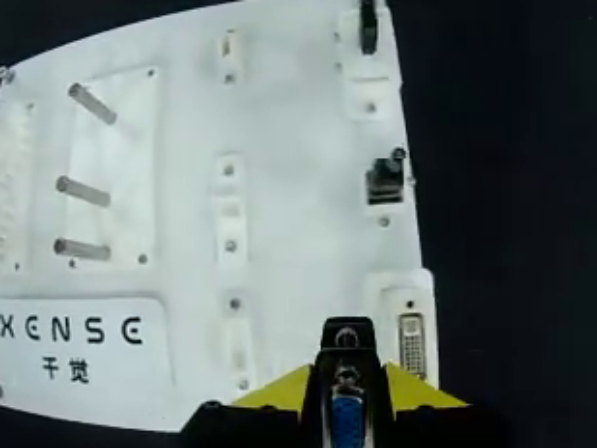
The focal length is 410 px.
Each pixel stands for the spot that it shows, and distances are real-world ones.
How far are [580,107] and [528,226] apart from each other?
9.3cm

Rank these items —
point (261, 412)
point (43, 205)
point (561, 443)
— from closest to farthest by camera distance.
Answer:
point (261, 412) < point (561, 443) < point (43, 205)

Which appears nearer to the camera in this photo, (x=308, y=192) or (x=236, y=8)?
(x=308, y=192)

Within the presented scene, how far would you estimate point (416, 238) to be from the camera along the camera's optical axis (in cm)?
20.1

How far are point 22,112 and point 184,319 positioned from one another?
192 millimetres

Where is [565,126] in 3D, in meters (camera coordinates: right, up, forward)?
(0.161, 0.061, 0.207)

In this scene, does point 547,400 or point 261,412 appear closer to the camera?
point 261,412

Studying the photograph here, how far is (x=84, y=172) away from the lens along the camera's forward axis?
0.731 ft

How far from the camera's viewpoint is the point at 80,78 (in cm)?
24.1

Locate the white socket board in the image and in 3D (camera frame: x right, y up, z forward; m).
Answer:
[157, 238], at (-0.078, -0.008, 0.216)

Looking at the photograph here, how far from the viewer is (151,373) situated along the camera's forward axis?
0.206m

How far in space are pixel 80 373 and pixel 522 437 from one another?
0.261 meters

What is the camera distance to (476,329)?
0.197m

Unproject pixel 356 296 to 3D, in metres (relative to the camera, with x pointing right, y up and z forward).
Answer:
(0.028, -0.036, 0.201)

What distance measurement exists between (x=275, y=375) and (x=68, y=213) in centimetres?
15.4

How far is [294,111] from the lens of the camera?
218mm

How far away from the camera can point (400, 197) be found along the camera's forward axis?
189 millimetres

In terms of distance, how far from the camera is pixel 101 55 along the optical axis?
0.794ft

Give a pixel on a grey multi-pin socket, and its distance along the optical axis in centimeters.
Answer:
[408, 340], 18.7 centimeters
